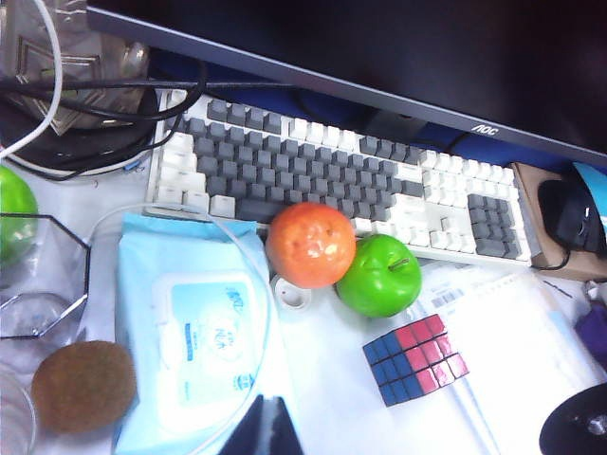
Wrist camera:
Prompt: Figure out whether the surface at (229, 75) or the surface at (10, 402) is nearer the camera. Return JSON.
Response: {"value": "surface at (10, 402)"}

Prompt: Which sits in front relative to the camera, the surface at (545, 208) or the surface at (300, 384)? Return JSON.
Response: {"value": "surface at (300, 384)"}

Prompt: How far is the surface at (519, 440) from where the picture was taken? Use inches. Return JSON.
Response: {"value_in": 16.5}

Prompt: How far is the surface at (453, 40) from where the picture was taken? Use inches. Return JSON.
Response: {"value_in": 11.3}

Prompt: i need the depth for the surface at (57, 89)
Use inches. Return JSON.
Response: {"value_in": 10.5}

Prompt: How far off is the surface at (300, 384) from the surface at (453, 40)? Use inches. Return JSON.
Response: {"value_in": 11.6}

